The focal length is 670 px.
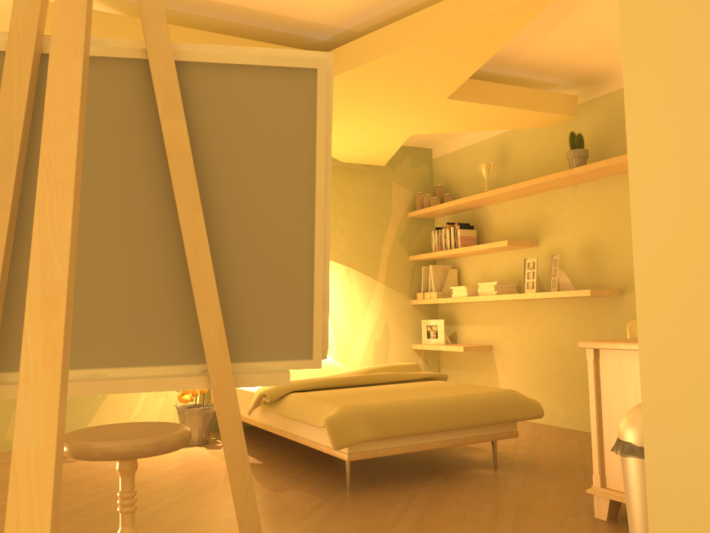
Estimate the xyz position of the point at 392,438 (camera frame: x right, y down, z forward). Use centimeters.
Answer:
(18, 82, 323)

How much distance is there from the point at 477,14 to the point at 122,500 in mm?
2426

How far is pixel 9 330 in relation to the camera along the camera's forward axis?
142cm

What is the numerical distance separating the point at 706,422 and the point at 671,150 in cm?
74

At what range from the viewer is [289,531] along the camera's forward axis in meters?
2.68

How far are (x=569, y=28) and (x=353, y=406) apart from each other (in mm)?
2376

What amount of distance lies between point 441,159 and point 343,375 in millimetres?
2899

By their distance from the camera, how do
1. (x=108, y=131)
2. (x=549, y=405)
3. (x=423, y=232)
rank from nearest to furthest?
(x=108, y=131), (x=549, y=405), (x=423, y=232)

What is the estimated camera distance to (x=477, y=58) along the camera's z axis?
3.49 metres

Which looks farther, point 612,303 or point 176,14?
point 612,303

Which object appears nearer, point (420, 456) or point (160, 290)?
point (160, 290)

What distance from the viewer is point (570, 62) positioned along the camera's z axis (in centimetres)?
426

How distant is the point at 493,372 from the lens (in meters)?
5.57

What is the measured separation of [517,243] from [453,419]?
6.66ft

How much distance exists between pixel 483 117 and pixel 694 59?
2746mm

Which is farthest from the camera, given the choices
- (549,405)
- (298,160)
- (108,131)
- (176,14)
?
(549,405)

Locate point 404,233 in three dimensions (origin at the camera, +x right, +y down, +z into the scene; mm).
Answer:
(454, -298, 6160)

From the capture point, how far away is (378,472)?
365cm

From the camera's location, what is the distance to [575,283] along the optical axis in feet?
15.8

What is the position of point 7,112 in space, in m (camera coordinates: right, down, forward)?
(-0.67, -0.30, 1.29)

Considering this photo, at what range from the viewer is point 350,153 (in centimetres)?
545

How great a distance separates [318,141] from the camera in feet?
4.91

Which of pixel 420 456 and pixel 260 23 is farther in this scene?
pixel 420 456
